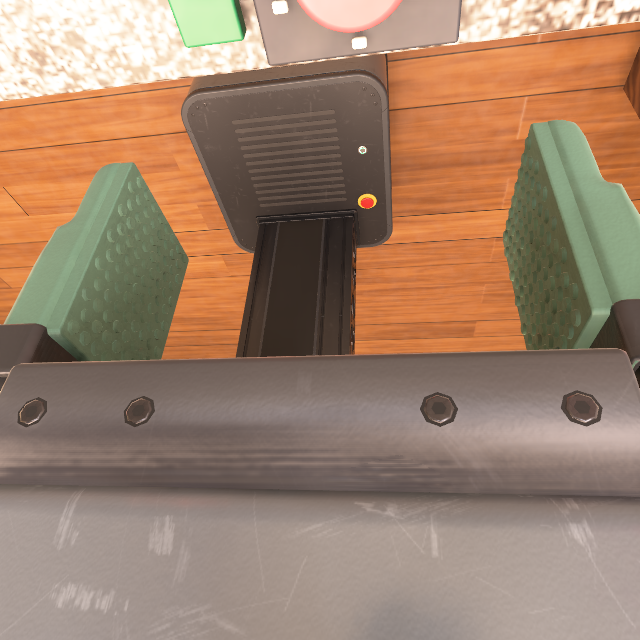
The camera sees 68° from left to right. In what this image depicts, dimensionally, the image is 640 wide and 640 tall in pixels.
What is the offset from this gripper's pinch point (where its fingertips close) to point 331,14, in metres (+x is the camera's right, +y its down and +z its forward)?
(0.003, -0.110, 0.090)

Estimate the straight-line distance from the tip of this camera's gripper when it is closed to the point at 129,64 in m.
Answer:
0.233

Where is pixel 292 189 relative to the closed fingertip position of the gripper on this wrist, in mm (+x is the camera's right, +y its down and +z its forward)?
(-72, -297, 1056)

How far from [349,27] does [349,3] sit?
0.033 ft

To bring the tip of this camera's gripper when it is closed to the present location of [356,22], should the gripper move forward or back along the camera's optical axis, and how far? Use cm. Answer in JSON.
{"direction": "forward", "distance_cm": 9.3}

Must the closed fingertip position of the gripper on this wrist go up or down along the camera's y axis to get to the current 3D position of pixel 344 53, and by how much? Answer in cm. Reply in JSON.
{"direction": "up", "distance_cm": 11.6}

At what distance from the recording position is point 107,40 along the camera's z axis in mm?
274

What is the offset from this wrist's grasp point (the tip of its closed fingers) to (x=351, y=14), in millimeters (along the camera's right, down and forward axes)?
(12, -109, 90)

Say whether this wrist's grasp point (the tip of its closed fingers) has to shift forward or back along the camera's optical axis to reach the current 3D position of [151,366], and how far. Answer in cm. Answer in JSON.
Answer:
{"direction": "back", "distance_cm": 5.4}

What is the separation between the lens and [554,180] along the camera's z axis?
0.093 m

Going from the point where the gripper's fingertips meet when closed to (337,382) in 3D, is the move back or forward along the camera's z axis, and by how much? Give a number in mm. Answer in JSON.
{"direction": "back", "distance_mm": 60}

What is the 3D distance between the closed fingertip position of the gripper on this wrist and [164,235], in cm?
4.7

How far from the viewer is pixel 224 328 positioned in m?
2.225

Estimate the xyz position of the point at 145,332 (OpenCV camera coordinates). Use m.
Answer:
(-0.045, 0.003, 0.121)

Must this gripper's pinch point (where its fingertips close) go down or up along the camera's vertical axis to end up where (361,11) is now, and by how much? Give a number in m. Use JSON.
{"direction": "up", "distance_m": 0.110}

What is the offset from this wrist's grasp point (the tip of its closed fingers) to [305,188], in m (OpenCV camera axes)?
(-0.039, -0.298, 1.051)

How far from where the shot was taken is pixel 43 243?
1793mm

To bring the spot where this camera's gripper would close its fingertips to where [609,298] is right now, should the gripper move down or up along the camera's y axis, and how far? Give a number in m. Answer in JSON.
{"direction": "down", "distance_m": 0.028}

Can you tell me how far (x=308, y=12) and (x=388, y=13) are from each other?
0.037m

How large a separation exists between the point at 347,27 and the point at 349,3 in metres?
0.010
